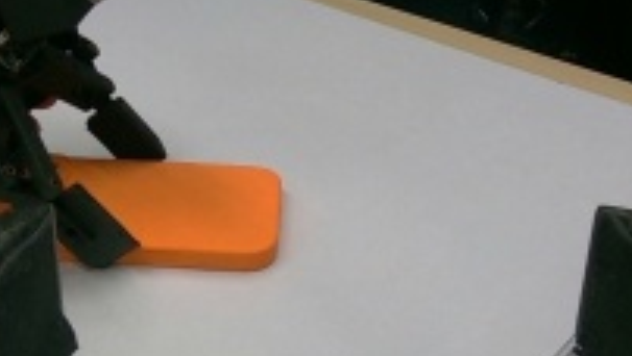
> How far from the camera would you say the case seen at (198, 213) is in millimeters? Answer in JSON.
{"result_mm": 311}
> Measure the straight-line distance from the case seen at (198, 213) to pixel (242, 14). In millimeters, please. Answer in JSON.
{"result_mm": 327}
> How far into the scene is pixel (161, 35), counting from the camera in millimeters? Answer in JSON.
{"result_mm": 541}
